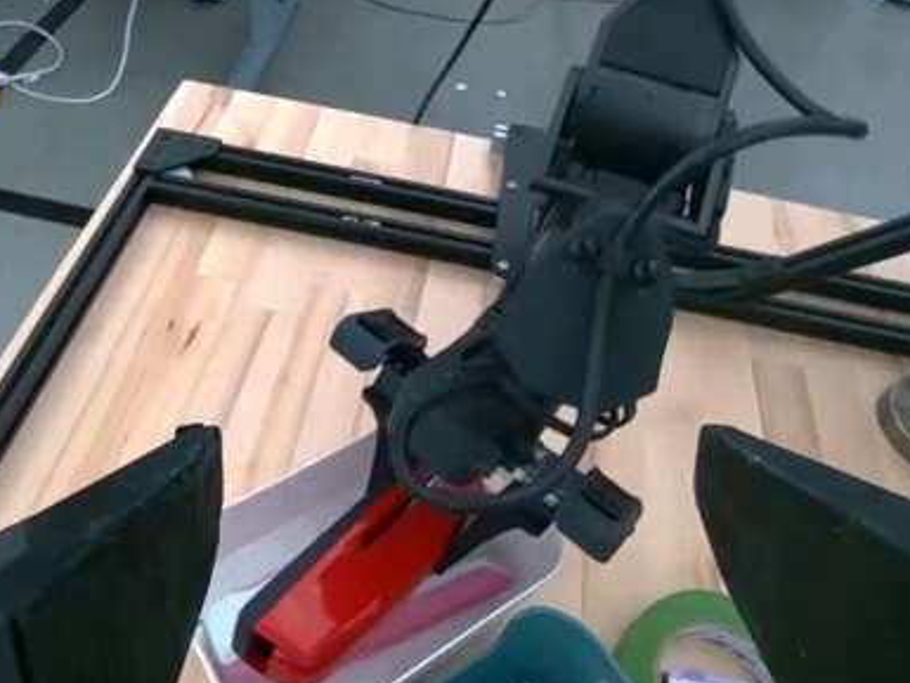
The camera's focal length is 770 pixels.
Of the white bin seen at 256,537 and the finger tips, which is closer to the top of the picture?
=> The finger tips.
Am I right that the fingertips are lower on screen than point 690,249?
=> Yes.
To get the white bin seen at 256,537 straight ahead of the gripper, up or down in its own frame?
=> Down.
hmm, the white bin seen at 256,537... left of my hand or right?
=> Left.
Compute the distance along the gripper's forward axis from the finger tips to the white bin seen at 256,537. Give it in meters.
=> 0.294m.
